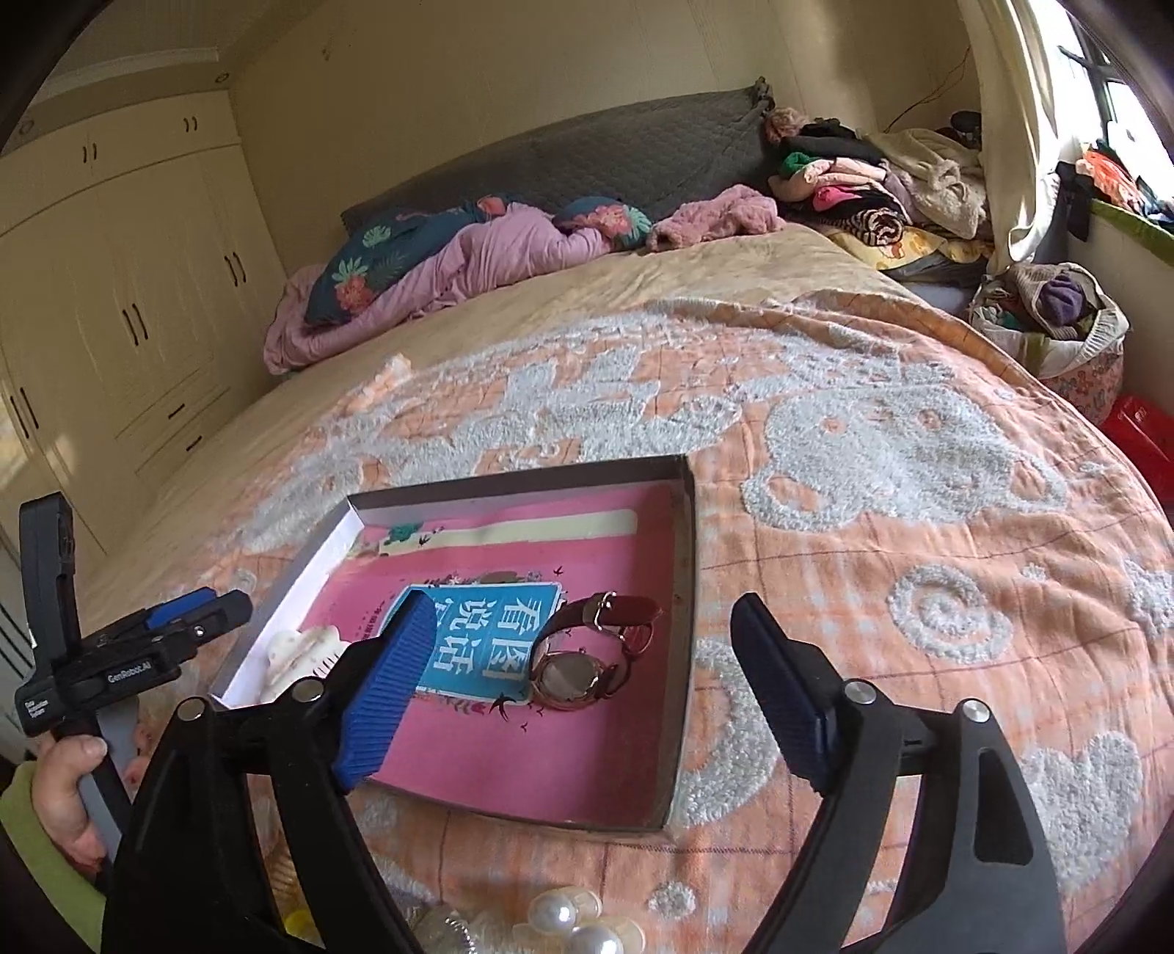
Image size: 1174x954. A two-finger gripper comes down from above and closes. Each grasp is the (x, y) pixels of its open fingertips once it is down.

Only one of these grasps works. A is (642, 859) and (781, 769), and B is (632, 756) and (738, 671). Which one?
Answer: B

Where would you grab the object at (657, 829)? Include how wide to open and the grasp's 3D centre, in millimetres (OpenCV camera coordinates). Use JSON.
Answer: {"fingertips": [[638, 761], [716, 829]], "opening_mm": 46, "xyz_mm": [37, 125, 146]}

